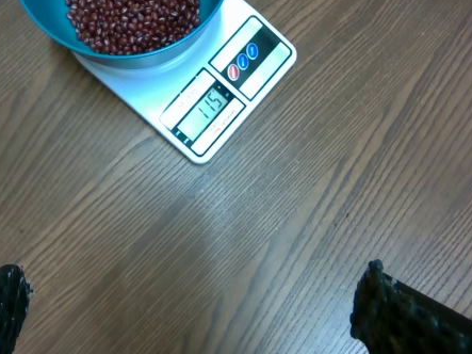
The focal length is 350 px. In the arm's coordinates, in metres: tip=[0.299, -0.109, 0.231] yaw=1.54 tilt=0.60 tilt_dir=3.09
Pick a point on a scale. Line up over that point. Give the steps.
Scale: at (196, 94)
Spot straight below the gripper: (192, 235)
Gap right in the picture ≈ 0.003 m
Gap up in the picture ≈ 0.131 m
Picture right, in the arm's axes = (cos(yaw), sin(yaw)) = (cos(1.54), sin(1.54)) = (0.031, 1.000)
Picture up, in the arm's axes = (-sin(yaw), cos(yaw)) = (-1.000, 0.031)
Move = gap right × picture right + gap up × picture up = 0.003 × (0.031, 1.000) + 0.131 × (-1.000, 0.031) = (-0.131, 0.007) m
New position = tip + move = (0.299, -0.109) + (-0.131, 0.007) = (0.168, -0.102) m
Length of the move = √((-0.131)² + 0.007²) = 0.131 m
Lined up to begin with (within 0.02 m)? 0.131 ≥ 0.02, so no
